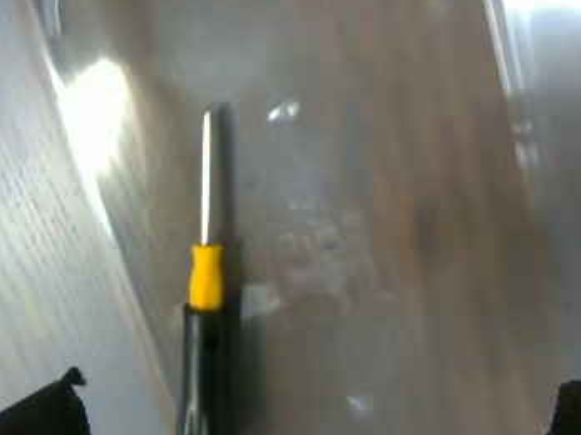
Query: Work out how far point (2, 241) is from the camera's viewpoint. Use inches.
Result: 8.8 inches.
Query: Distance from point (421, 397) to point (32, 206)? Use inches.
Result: 6.8 inches.
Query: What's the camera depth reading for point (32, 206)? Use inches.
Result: 8.6 inches.
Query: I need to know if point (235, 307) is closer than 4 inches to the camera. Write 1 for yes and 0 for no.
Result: 0
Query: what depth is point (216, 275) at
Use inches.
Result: 8.1 inches.
